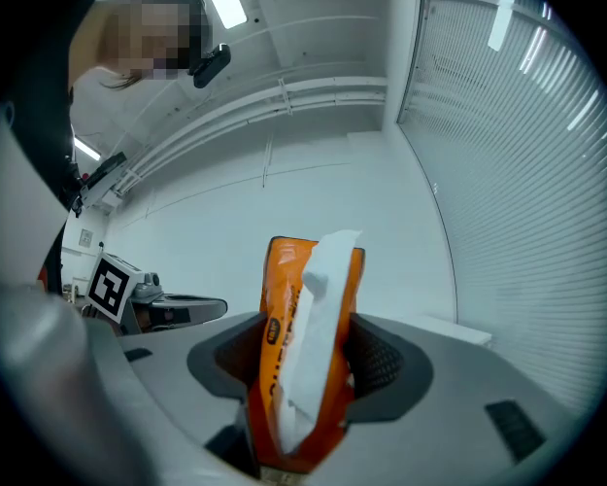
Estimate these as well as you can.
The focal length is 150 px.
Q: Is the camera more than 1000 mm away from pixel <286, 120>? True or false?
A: true
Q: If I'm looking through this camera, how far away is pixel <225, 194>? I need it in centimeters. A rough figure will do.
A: 168
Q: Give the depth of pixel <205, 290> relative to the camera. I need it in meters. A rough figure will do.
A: 1.40
